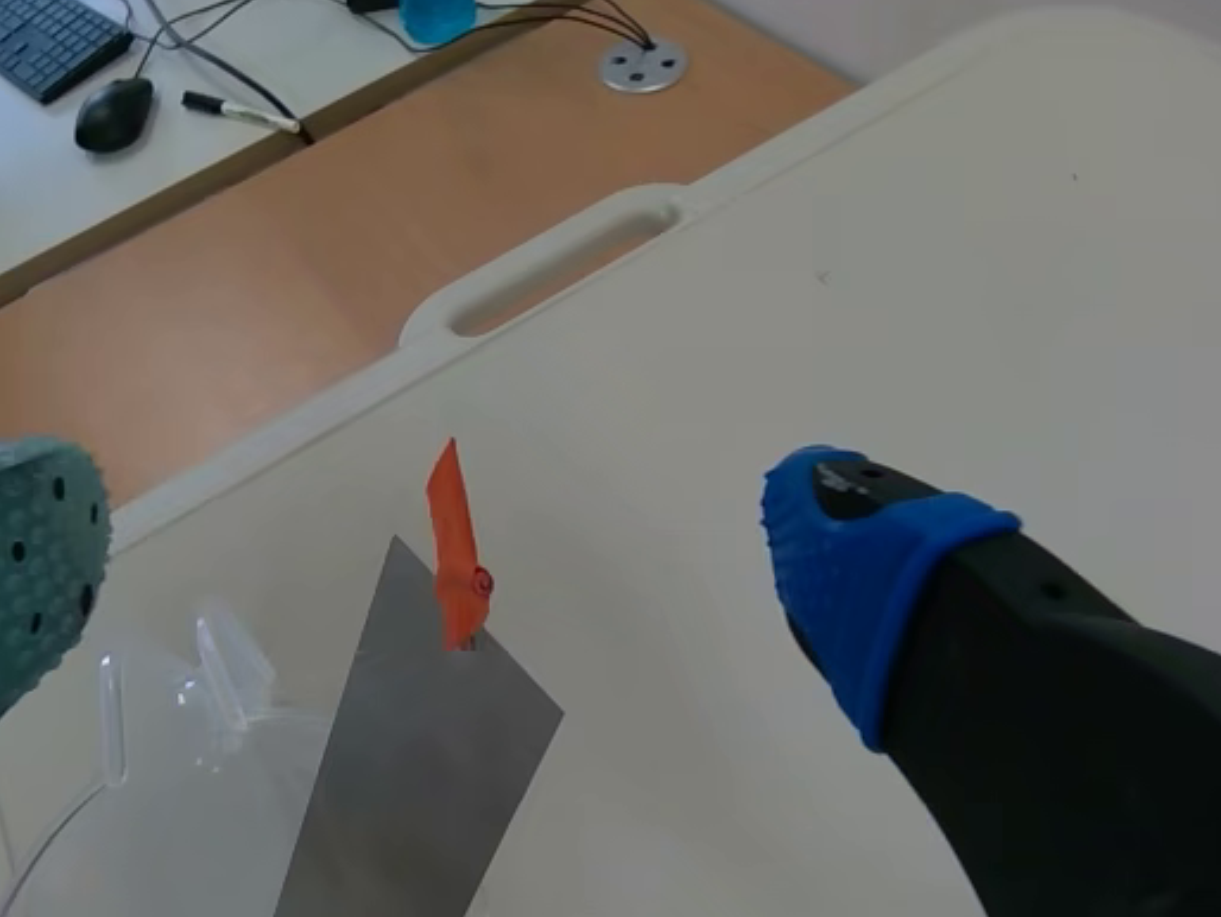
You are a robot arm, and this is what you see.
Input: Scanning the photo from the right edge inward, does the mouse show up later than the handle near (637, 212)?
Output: yes
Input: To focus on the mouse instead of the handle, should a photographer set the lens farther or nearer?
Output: farther
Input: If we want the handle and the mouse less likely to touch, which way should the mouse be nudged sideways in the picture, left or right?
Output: left
